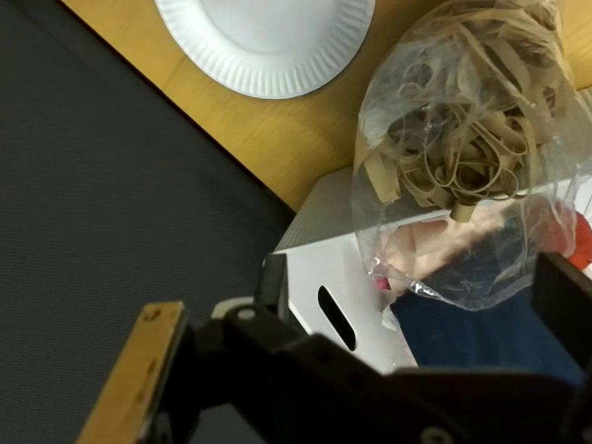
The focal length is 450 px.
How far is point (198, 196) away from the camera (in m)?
0.560

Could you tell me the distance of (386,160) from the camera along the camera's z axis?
317 millimetres

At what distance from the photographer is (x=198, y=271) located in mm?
521

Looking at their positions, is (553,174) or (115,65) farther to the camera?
(115,65)

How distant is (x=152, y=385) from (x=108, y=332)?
1.262 feet

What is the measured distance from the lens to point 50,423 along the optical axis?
385 mm

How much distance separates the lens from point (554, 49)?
254 mm

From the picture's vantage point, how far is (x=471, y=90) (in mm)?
274

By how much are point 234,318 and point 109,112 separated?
50.0 centimetres

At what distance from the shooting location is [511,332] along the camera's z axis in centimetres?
42.2

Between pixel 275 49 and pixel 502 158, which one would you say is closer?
pixel 502 158

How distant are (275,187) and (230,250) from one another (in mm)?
100

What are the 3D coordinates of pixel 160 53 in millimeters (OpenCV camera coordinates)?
(-153, -190, 526)

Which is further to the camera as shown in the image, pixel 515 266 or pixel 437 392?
pixel 515 266

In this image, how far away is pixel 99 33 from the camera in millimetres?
536

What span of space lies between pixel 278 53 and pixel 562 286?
400mm

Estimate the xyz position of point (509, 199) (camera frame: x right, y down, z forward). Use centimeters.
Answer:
(15.1, -1.6, 31.0)
